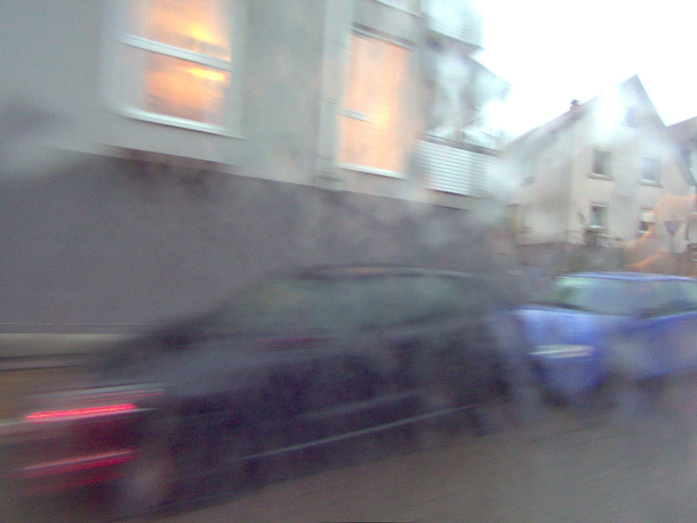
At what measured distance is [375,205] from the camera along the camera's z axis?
25.5 feet

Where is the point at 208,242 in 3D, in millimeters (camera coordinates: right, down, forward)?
(-2165, -272, 6803)

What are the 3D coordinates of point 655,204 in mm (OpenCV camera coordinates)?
(15961, -2841, 21497)

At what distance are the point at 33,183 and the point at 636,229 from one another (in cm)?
2446

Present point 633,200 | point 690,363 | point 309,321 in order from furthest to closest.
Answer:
point 633,200 → point 690,363 → point 309,321

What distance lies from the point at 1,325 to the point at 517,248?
9.88 m

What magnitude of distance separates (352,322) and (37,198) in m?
5.12

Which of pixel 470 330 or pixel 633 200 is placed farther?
pixel 633 200

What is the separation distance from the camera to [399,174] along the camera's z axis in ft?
26.3

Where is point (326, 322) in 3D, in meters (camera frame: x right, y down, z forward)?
(-0.16, 0.42, 3.08)

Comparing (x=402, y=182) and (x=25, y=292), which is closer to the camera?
(x=25, y=292)

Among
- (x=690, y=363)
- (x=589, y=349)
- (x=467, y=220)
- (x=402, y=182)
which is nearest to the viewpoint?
(x=589, y=349)

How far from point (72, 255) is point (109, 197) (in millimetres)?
907

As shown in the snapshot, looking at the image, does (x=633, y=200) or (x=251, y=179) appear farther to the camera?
(x=633, y=200)

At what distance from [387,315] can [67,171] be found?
17.1ft

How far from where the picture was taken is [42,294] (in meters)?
6.03

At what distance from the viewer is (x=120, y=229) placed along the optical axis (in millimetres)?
6339

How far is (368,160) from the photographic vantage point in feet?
25.8

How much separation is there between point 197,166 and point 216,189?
0.42m

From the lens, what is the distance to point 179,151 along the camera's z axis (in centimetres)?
596

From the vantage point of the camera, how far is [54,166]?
6.05 m

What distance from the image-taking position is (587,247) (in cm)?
2088

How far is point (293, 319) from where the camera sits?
9.75 ft
